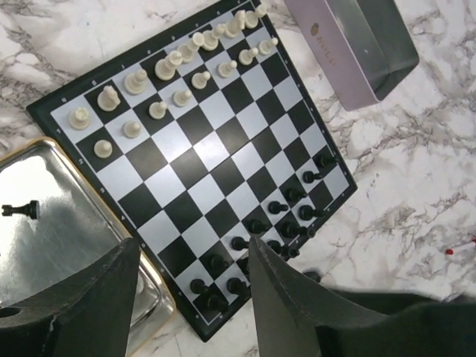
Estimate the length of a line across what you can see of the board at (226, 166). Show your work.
Actual size: about 26.6 cm
Edges: (135, 47), (285, 244)
Size in the image = sqrt((285 - 135)^2 + (244 - 47)^2) = 248 px
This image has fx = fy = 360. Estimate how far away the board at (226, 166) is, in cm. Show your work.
Depth = focal length * actual size / size in the image = 360 * 26.6 / 248 = 38.6 cm
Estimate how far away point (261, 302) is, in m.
0.115
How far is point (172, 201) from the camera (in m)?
0.354
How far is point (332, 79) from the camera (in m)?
0.465
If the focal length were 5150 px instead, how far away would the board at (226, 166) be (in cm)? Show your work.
Depth = focal length * actual size / size in the image = 5150 * 26.6 / 248 = 552.4 cm
